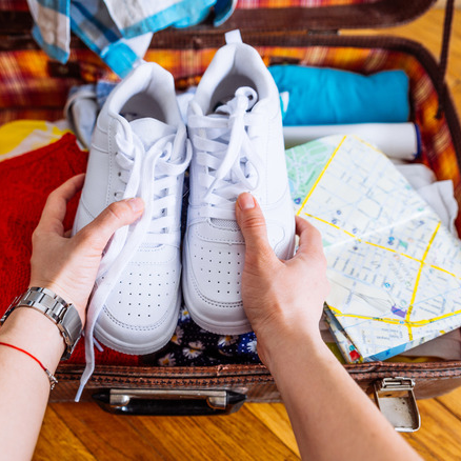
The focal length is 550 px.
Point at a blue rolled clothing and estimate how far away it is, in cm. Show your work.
Pixel: (341, 96)
Endpoints: (279, 92), (408, 100)
Size in pixels = √((408 − 279)² + (100 − 92)²) = 129 px
Physical size ≈ 15.9 cm
Depth = focal length × physical size ÷ size in pixels = 550 × 15.9 ÷ 129 = 67.8 cm
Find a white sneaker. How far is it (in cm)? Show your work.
Pixel: (156, 237)
Endpoints: (131, 351), (143, 63)
Size in pixels = √((143 − 131)² + (351 − 63)²) = 288 px
Physical size ≈ 25.7 cm
Depth = focal length × physical size ÷ size in pixels = 550 × 25.7 ÷ 288 = 49.1 cm
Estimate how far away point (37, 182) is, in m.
0.593
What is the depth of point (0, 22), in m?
0.667
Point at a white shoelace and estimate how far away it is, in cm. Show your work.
Pixel: (149, 226)
Endpoints: (76, 399), (164, 136)
Size in pixels = √((164 − 76)² + (399 − 136)²) = 277 px
Physical size ≈ 24.4 cm
Depth = focal length × physical size ÷ size in pixels = 550 × 24.4 ÷ 277 = 48.4 cm
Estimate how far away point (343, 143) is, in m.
0.609
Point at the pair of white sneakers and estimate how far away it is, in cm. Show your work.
Pixel: (159, 173)
Endpoints: (137, 353), (235, 31)
Size in pixels = √((235 − 137)² + (353 − 31)²) = 337 px
Physical size ≈ 30.3 cm
Depth = focal length × physical size ÷ size in pixels = 550 × 30.3 ÷ 337 = 49.5 cm
